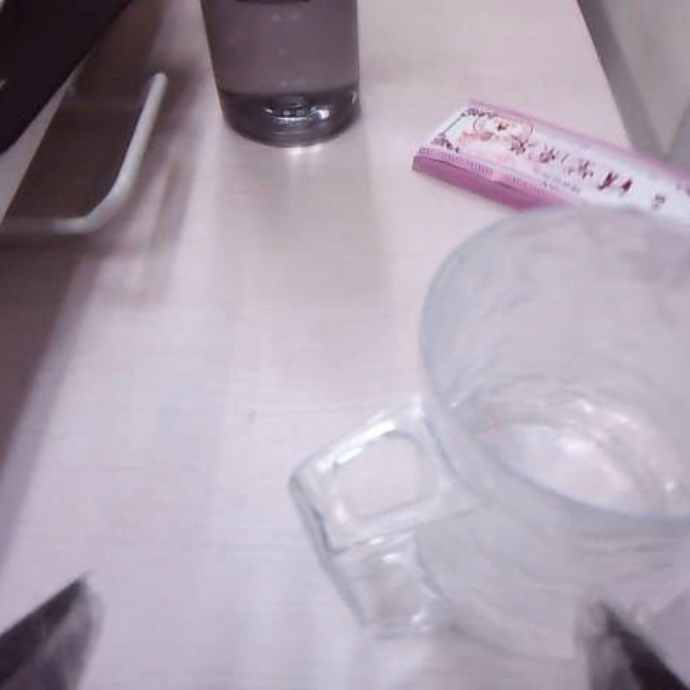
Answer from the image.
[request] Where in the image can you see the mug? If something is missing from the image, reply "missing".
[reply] (603, 431)
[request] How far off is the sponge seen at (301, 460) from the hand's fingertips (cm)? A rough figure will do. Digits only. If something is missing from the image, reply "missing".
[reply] missing
